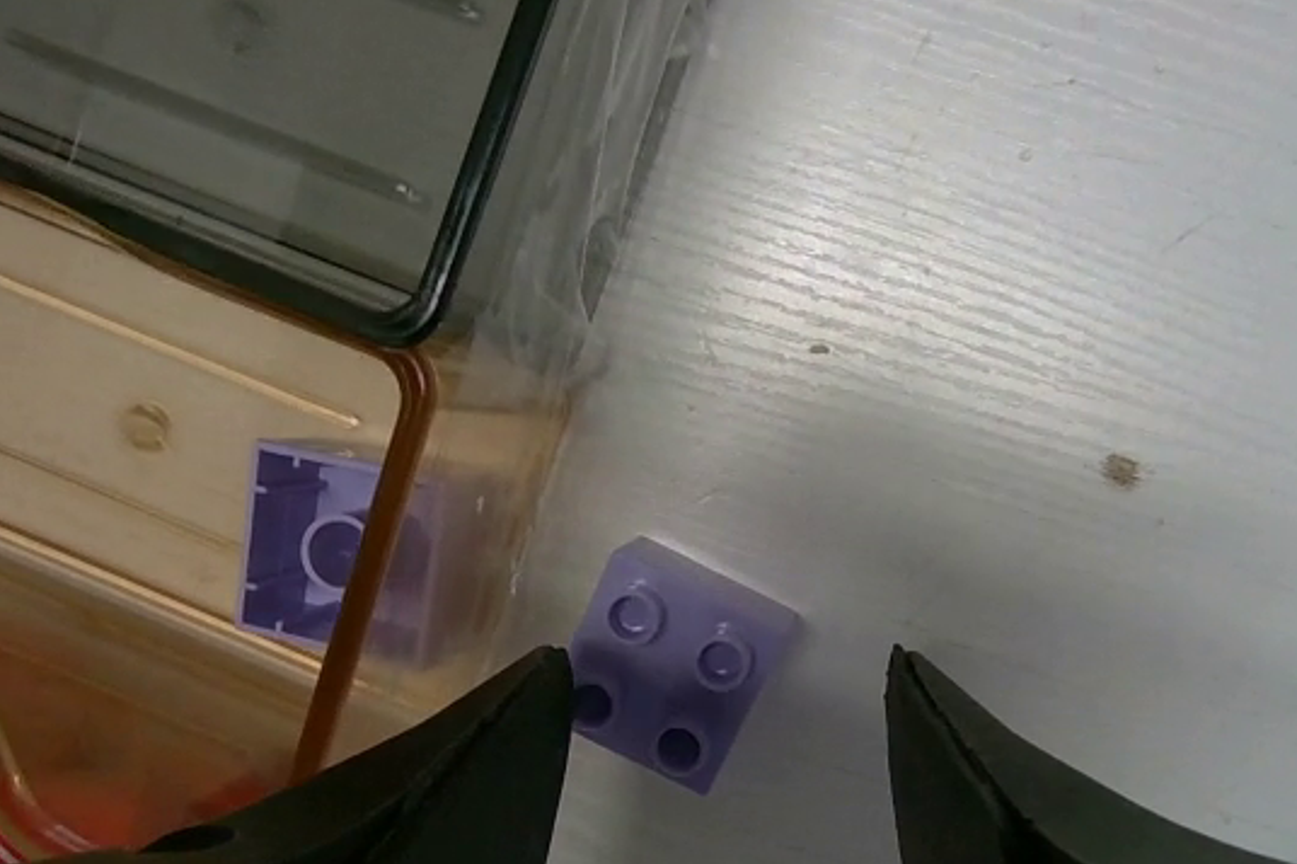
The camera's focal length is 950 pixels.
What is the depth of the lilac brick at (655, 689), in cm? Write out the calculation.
Real size ≈ 3.5 cm
Opposite edges: (624, 753), (715, 571)
Size in pixels = √((715 − 624)² + (753 − 571)²) = 203 px
Distance from the camera = focal length × real size ÷ size in pixels = 950 × 3.5 ÷ 203 = 16.4 cm
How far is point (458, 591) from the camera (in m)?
0.145
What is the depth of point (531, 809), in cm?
12.8
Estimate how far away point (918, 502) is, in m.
0.167
